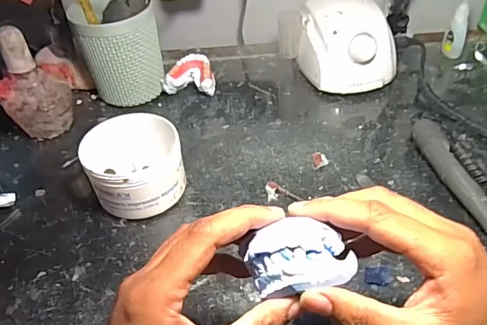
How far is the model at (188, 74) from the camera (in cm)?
57.0
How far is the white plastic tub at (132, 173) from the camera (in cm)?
43.1
